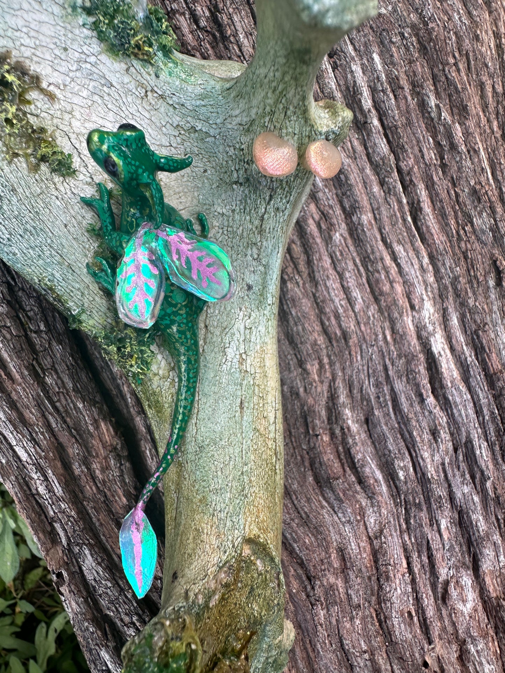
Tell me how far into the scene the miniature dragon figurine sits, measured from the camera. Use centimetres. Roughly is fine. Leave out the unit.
18
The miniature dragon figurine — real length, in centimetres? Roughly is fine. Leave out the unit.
11
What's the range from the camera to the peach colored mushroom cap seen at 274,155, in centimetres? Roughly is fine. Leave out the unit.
18
